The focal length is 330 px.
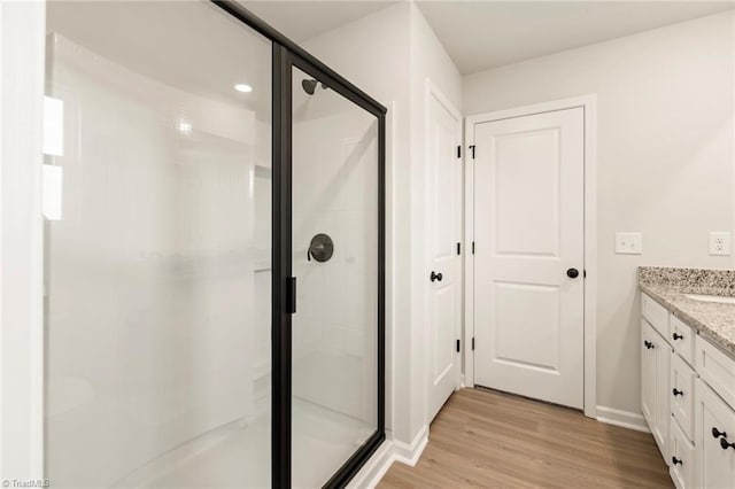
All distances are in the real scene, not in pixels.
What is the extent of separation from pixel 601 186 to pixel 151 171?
2.49m

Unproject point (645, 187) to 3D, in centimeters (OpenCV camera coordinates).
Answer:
(169, -34, 202)

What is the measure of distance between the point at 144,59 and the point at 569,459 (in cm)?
275

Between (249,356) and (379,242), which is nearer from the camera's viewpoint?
(249,356)

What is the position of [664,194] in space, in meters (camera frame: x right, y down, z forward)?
(1.76, -0.30, 1.99)

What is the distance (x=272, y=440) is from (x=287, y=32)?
2170 millimetres

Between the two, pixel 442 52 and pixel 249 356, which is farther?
pixel 442 52

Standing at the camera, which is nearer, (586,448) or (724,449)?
(724,449)

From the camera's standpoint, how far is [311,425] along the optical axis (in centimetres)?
146

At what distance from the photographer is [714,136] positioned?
1.87 metres

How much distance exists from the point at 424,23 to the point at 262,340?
190cm

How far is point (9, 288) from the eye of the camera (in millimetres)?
434

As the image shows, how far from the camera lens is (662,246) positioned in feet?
6.52

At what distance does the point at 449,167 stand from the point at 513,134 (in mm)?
533

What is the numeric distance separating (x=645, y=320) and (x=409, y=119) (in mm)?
1768

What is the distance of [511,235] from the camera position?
7.89ft

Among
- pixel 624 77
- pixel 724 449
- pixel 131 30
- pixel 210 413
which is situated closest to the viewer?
pixel 724 449

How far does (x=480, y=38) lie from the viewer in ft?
6.89

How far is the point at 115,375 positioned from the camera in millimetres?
1282

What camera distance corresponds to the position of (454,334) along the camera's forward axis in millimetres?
2455

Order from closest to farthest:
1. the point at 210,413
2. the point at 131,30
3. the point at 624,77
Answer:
the point at 131,30, the point at 210,413, the point at 624,77

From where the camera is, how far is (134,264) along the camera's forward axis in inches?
51.4

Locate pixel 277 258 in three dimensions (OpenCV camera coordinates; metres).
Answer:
(-0.31, 0.05, 1.16)
